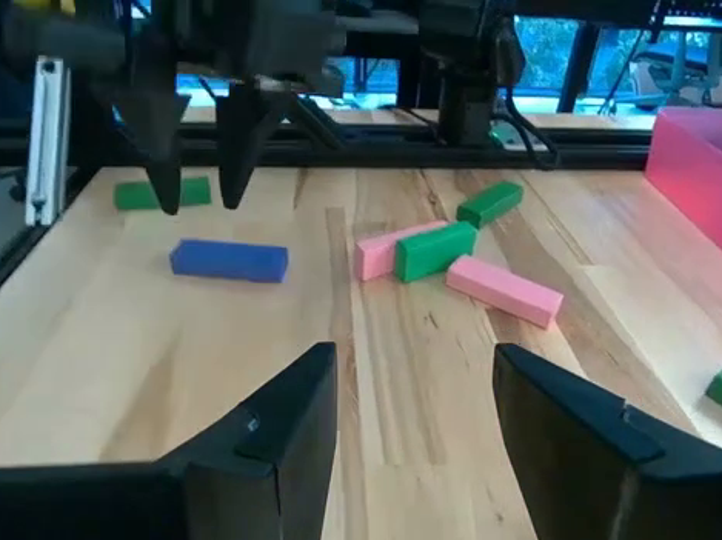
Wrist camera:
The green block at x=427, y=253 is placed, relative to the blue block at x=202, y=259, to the right in this shot.
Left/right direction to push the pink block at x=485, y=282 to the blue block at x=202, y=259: left.
